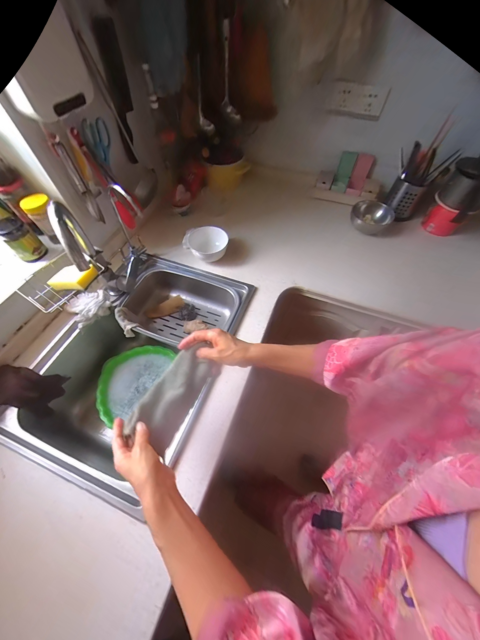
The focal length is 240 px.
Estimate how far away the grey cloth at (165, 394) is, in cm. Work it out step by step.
Edge pixels: (193, 347), (130, 446)
Real span ≈ 21.8 cm
Span in pixels = √((193 - 130)² + (446 - 347)²) = 117 px
Distance from the camera = focal length · real span / span in pixels = 240 · 21.8 / 117 = 44.7 cm
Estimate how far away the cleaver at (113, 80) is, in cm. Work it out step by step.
Edge pixels: (97, 15), (137, 162)
Real span ≈ 43.1 cm
Span in pixels = √((137 - 97)² + (162 - 15)²) = 152 px
Distance from the camera = focal length · real span / span in pixels = 240 · 43.1 / 152 = 68.1 cm
